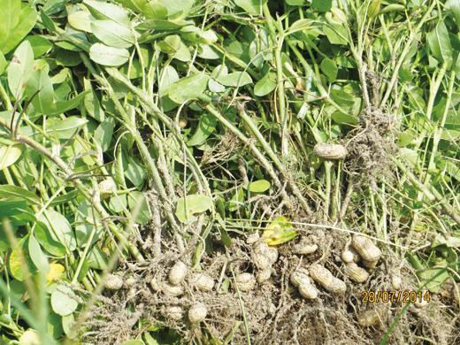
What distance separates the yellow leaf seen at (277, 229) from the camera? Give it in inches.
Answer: Roughly 14.9 in
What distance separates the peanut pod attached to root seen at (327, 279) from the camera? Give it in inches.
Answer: Roughly 14.3 in
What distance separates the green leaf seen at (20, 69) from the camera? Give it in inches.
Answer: Roughly 14.1 in
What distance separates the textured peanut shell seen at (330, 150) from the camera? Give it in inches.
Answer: Roughly 15.1 in
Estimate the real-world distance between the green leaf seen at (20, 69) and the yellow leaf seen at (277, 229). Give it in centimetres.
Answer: Roughly 23.1 cm
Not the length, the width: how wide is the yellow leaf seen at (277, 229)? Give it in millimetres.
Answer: Roughly 19 mm
